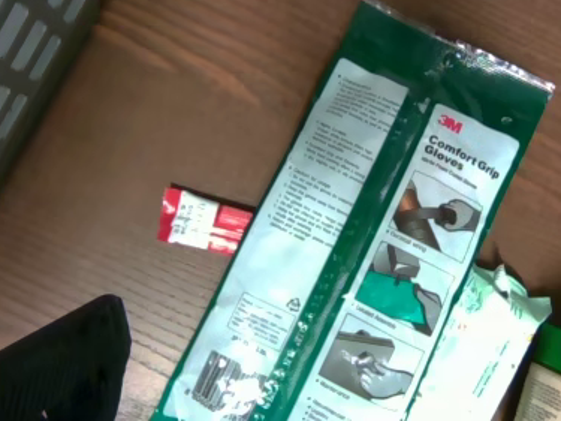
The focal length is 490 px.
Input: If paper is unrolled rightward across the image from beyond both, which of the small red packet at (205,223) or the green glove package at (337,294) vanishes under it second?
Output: The green glove package
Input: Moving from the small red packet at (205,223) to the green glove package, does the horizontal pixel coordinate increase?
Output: Yes
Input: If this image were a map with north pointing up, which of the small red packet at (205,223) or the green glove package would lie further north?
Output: The small red packet
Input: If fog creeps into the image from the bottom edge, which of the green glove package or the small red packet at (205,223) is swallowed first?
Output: The green glove package
